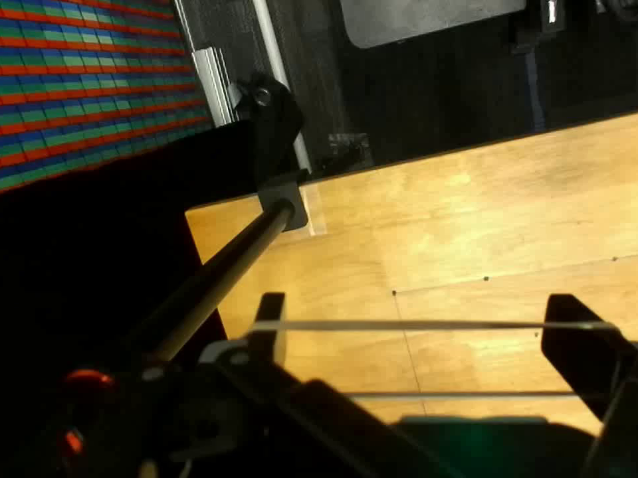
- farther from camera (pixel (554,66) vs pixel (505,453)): Pixel (554,66).
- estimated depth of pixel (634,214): 19 inches.
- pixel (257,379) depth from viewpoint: 4 inches.
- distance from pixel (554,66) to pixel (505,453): 51 inches.
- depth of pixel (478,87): 47 inches.
